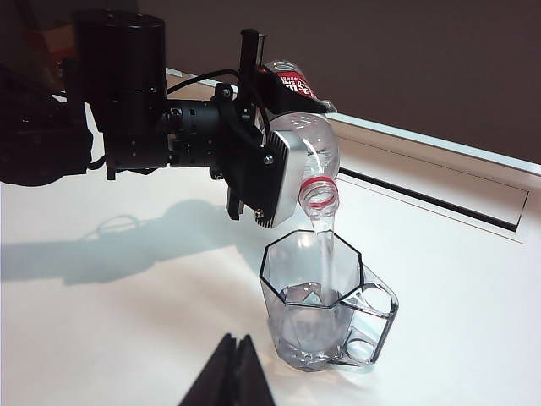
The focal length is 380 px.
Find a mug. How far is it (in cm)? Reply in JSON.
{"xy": [316, 333], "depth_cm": 29.6}
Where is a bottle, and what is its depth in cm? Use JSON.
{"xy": [318, 194], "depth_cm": 29.0}
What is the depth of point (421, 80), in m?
0.556
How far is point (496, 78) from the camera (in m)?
0.498
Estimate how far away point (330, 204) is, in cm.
29.5
